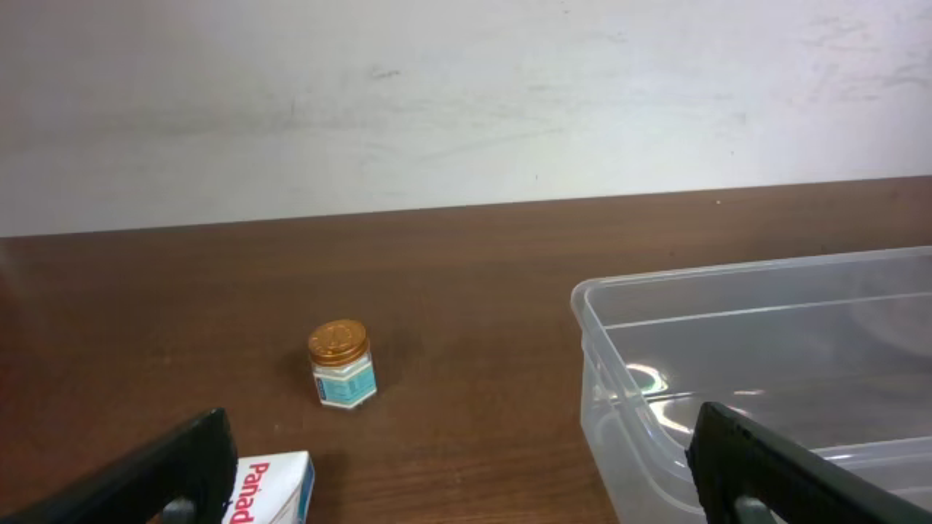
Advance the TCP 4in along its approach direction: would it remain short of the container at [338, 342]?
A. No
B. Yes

B.

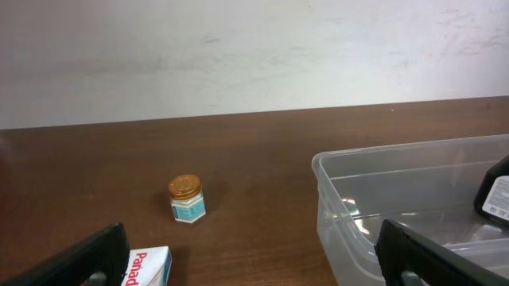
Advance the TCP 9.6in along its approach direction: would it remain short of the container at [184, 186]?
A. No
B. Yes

A.

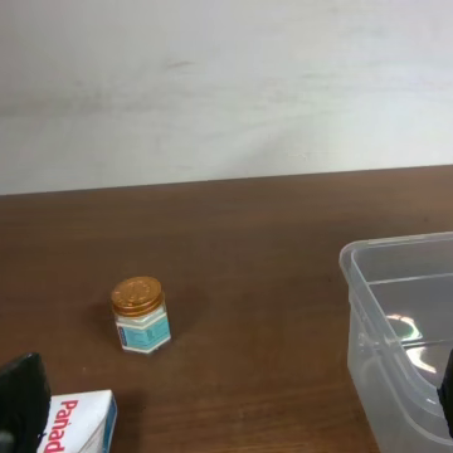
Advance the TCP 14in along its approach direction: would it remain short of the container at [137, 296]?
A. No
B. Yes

A.

